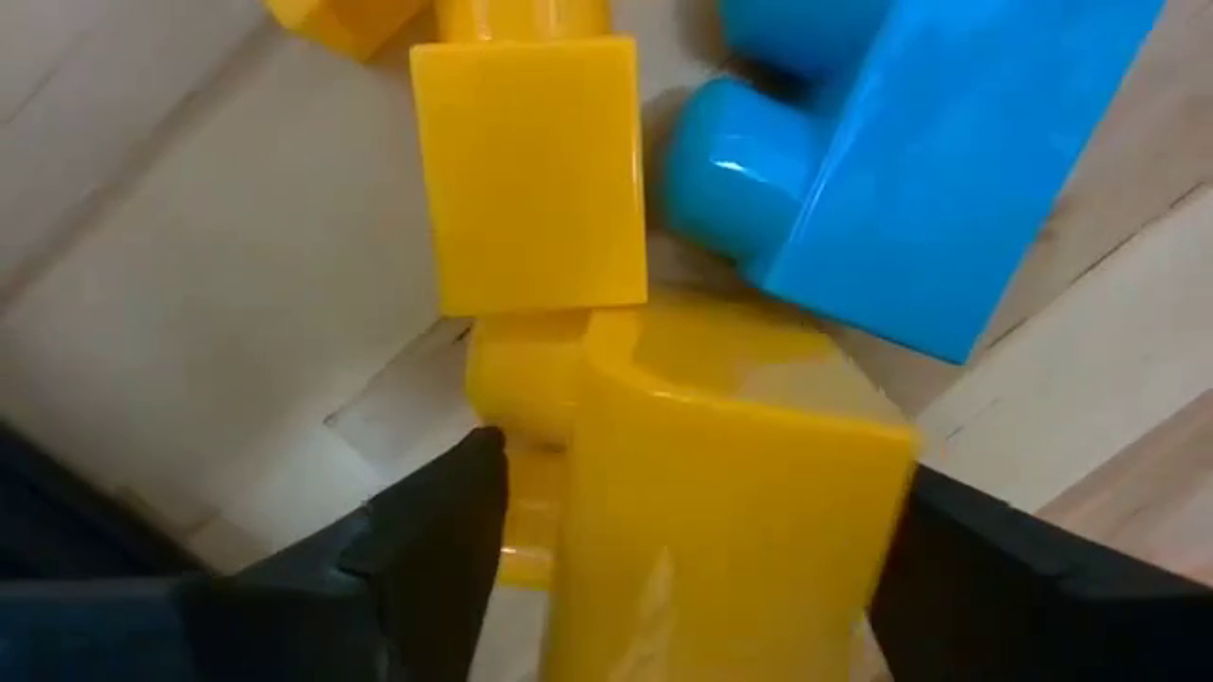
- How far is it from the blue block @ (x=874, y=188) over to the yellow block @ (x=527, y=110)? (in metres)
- 0.052 metres
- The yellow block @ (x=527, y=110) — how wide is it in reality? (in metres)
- 0.030 metres
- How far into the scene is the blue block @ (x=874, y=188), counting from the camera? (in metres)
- 0.092 metres
